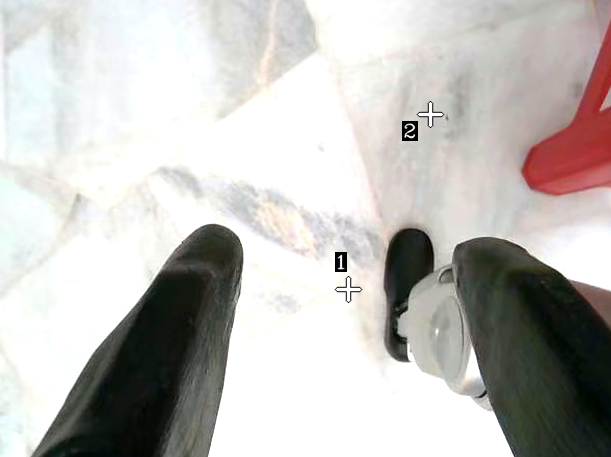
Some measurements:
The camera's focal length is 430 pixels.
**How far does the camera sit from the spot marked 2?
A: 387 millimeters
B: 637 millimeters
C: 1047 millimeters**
B: 637 millimeters

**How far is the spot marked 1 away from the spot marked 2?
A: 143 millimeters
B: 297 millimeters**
B: 297 millimeters

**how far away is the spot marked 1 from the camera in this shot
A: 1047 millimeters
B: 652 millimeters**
B: 652 millimeters

